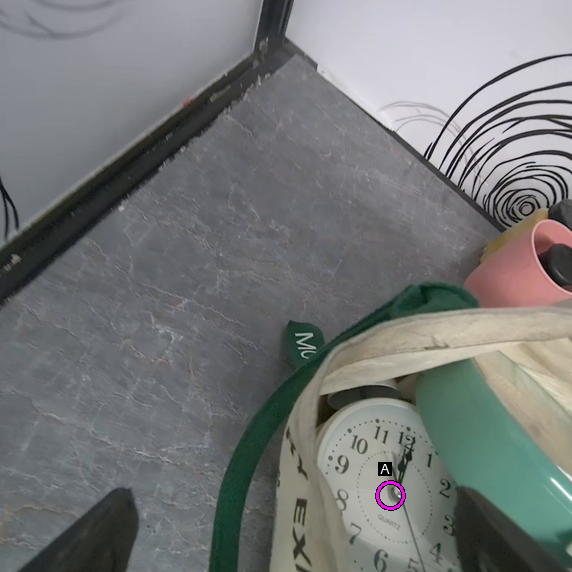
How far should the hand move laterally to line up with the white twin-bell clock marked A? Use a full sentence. Taken left-right from the claw, the white twin-bell clock marked A is located 53 mm to the right.
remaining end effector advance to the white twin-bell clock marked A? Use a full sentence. Ignoring sideways offset, the white twin-bell clock marked A is ahead of the fingertips along the gripper's axis by 62 mm.
